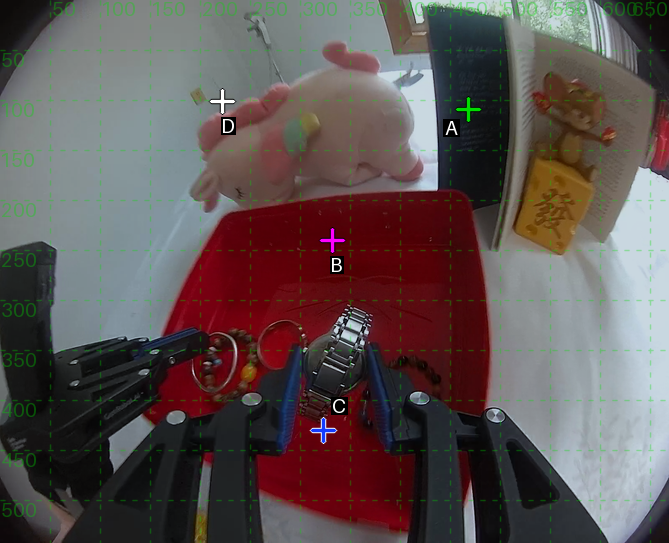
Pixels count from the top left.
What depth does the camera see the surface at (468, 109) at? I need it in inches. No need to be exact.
It's 6 inches away.

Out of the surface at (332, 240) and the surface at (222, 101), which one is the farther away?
The surface at (222, 101) is the farther one.

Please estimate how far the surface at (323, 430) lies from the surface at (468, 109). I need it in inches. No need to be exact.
It comes to 11 inches.

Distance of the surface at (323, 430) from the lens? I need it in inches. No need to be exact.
7 inches, roughly.

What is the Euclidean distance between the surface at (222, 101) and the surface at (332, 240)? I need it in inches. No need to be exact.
About 59 inches, straight-line.

